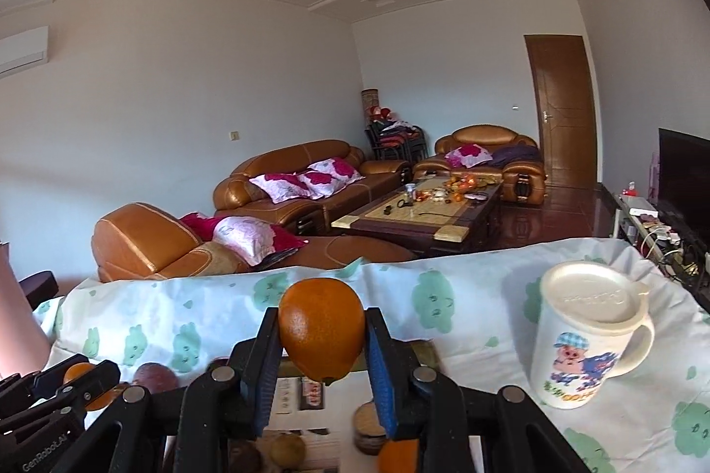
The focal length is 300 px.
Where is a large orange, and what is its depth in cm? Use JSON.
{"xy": [321, 313], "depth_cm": 10.4}
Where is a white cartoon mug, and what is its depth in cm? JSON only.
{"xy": [566, 342], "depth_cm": 14.6}
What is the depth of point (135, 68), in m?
1.94
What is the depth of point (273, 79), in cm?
312.2
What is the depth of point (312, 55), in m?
3.54
